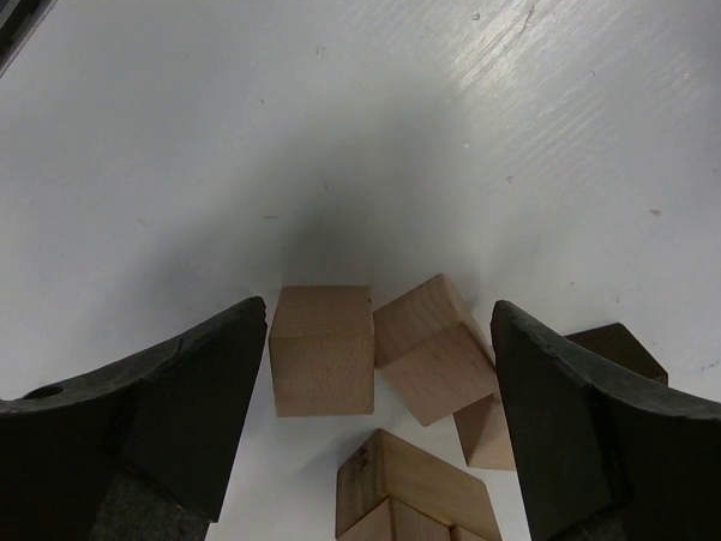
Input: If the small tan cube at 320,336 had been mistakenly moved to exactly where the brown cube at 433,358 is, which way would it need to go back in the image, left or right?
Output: Left.
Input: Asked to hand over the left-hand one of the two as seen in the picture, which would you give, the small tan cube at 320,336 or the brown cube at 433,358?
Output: The small tan cube.
